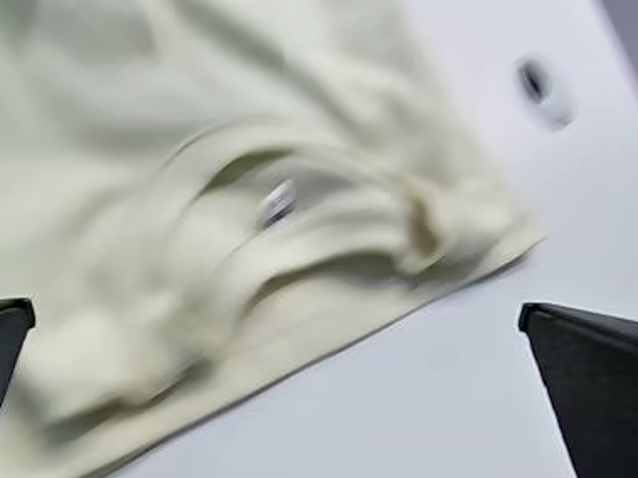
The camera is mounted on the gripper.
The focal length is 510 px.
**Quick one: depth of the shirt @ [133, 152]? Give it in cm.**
Somewhere near 19.0 centimetres.

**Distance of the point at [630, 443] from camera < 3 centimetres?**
no

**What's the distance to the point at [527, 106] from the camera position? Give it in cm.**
Its depth is about 36.3 centimetres.

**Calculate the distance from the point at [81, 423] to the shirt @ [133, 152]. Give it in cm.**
roughly 9.8 centimetres

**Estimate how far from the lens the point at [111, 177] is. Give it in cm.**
I'd estimate 18.1 centimetres.

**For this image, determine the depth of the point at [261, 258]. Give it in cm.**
I'd say 20.1 centimetres.

